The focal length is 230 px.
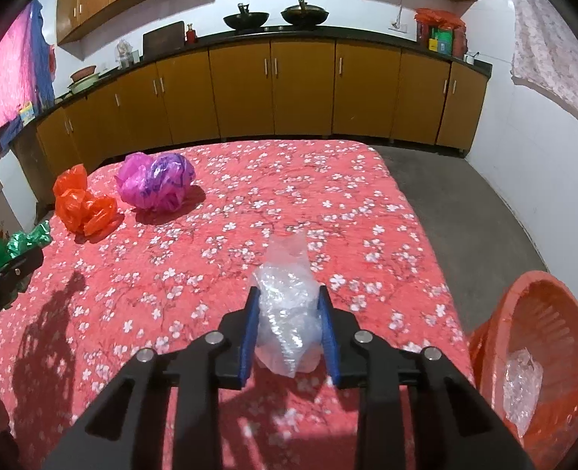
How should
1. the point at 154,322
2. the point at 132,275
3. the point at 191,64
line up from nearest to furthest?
the point at 154,322 < the point at 132,275 < the point at 191,64

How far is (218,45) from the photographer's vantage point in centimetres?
98.9

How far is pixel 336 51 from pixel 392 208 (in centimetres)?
132.2

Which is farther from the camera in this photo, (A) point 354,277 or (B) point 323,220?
(B) point 323,220

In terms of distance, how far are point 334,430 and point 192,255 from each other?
0.539 ft

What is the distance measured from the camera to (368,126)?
4.476 feet

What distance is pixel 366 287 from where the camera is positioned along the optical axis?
0.156 metres

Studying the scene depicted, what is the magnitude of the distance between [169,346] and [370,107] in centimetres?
156.3

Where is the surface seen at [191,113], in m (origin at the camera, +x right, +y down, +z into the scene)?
(-0.654, -0.814, 1.311)

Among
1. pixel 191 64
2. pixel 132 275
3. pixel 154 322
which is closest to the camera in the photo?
pixel 154 322

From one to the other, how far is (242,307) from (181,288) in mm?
51

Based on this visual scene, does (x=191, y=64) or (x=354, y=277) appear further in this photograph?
(x=191, y=64)

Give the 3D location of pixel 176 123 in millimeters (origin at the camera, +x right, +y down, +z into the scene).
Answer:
(-783, -778, 1353)

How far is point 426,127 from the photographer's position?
129.9 centimetres

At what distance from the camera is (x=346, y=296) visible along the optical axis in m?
0.152

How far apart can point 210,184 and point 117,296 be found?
0.161 metres

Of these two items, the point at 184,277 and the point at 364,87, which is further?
the point at 364,87

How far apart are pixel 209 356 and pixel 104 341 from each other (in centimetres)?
13.2

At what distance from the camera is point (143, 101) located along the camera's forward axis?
1196 millimetres

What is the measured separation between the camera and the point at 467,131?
1.241 metres

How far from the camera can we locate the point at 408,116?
126.7 cm

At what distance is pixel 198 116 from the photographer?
1.331 metres

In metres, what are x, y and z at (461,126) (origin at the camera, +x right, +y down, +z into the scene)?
(1.272, -0.802, 1.224)
